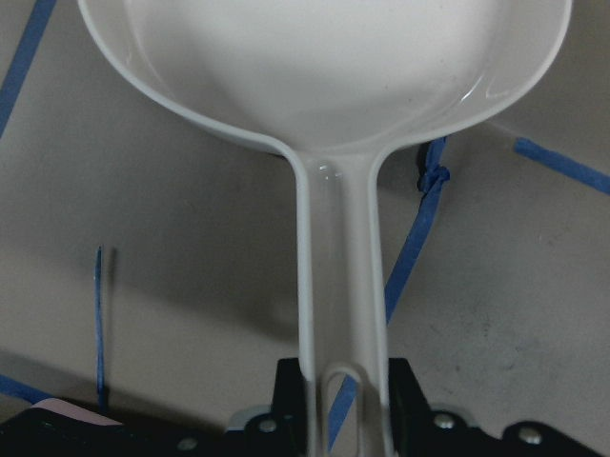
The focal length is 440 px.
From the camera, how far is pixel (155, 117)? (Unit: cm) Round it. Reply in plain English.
The estimated depth of pixel (155, 117) from the camera is 24 centimeters.

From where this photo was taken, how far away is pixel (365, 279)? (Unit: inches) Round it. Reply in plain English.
Seen from the camera, pixel (365, 279) lies at a depth of 6 inches.

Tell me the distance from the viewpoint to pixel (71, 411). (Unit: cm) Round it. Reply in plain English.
The camera sees pixel (71, 411) at a depth of 24 centimeters.

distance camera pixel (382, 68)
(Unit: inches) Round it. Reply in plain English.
Pixel (382, 68) sits 9 inches from the camera.

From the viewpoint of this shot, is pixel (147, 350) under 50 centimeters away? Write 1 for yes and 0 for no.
1

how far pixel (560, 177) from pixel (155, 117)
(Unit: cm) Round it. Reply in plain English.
The vector from pixel (560, 177) to pixel (155, 117) has a length of 23 centimeters.

